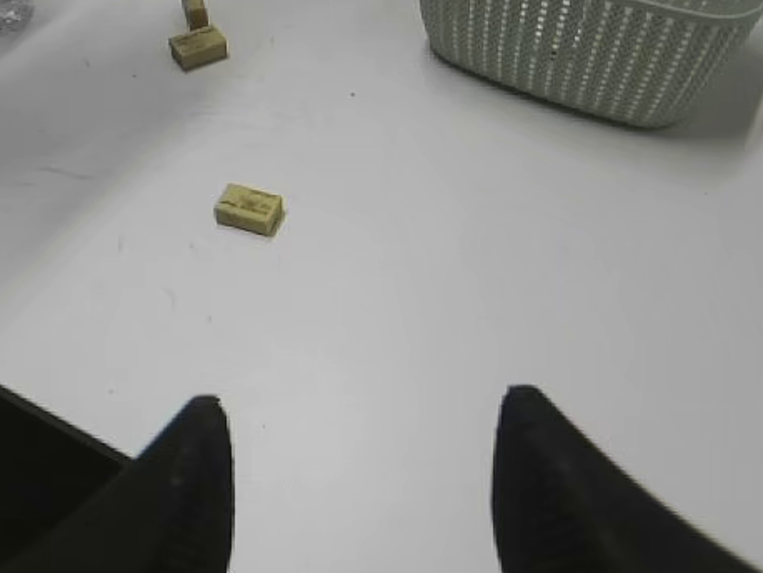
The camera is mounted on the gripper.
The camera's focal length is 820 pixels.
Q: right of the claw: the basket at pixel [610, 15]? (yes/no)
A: yes
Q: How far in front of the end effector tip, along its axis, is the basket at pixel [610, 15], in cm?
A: 35.6 centimetres
